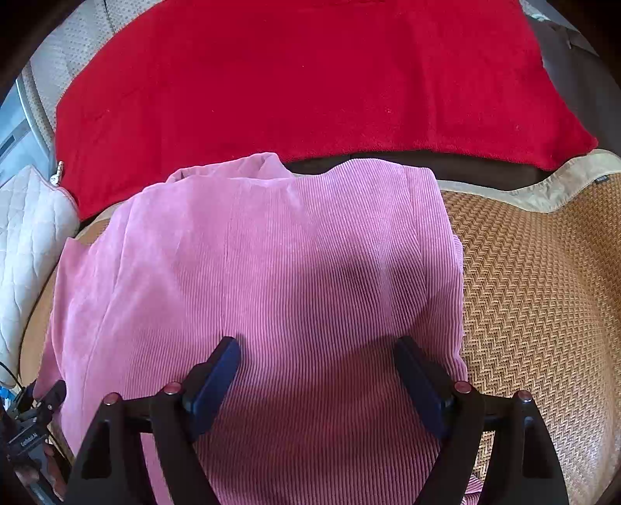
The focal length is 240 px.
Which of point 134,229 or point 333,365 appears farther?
point 134,229

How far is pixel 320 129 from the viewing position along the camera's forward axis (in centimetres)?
28.6

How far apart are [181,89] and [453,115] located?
0.43 m

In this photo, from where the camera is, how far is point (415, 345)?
0.10 m

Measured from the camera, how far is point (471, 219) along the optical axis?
247 mm

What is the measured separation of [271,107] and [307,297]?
0.949 ft

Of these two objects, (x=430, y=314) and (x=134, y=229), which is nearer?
(x=430, y=314)

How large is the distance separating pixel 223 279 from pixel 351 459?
5.10 inches

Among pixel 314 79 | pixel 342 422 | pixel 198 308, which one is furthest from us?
pixel 314 79

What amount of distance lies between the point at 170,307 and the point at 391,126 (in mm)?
326

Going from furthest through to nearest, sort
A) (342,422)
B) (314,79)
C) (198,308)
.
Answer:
(314,79) → (198,308) → (342,422)

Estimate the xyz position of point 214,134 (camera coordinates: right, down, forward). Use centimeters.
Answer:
(-15.2, -20.9, 30.3)

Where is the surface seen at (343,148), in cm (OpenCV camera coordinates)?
(4.1, -16.5, 29.3)

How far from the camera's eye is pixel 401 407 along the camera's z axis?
0.326ft

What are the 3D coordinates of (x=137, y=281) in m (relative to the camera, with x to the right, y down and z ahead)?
(-0.133, 0.008, 0.146)

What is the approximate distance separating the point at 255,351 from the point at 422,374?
0.09 meters

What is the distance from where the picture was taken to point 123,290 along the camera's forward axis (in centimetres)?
14.2

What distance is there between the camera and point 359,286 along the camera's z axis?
0.14 metres

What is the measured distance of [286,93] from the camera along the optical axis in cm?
26.7

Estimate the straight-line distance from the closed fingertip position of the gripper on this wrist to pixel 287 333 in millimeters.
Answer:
16

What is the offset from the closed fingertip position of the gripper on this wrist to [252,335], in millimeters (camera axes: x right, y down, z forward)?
(-35, 0, 2)

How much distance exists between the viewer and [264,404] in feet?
0.36

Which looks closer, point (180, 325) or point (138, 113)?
point (180, 325)

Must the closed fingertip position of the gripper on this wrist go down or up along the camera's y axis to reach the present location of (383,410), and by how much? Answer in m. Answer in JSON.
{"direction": "down", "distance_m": 0.032}

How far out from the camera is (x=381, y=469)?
8.1 centimetres

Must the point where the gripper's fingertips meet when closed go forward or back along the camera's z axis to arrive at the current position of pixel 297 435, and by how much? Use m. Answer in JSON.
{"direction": "back", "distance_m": 0.029}

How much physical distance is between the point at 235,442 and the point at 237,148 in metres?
0.35
